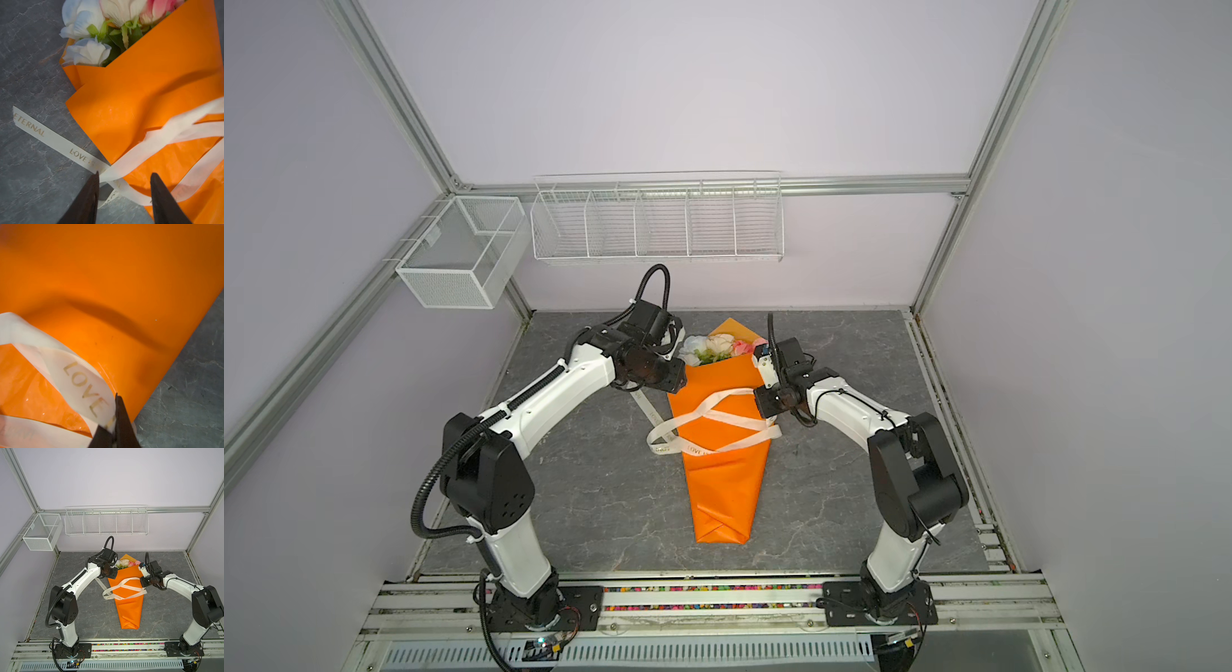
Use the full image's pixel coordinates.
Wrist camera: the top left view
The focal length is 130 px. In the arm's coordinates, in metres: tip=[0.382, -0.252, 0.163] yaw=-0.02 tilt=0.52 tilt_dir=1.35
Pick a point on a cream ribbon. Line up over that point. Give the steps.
Cream ribbon: at (182, 128)
Going straight down, the gripper lands at: (112, 147)
Error right in the picture ≈ 0.095 m
Error up in the picture ≈ 0.031 m
Picture right, in the arm's axes = (cos(yaw), sin(yaw)) = (cos(-0.02), sin(-0.02)) = (1.000, -0.020)
Picture up, in the arm's axes = (-sin(yaw), cos(yaw)) = (0.020, 1.000)
Move = error right * picture right + error up * picture up = 0.095 * (1.000, -0.020) + 0.031 * (0.020, 1.000) = (0.096, 0.029) m
Target = tip + move = (0.382, -0.252) + (0.096, 0.029) = (0.478, -0.223) m
Length of the move = sqrt(0.096^2 + 0.029^2) = 0.100 m
Lined up before the move (within 0.02 m)? 0.100 >= 0.02, so no
